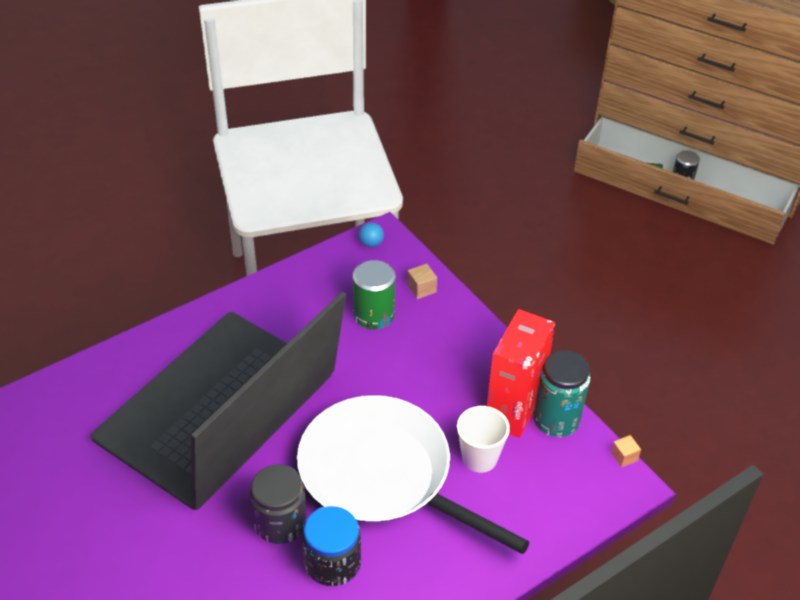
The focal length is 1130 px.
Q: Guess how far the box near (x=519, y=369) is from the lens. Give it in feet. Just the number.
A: 5.7
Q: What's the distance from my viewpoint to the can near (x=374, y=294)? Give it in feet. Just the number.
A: 6.4
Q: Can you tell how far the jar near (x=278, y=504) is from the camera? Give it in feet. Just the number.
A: 5.4
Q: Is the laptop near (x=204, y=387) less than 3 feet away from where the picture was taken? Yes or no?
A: no
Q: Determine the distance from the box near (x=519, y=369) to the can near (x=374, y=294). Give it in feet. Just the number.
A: 1.1
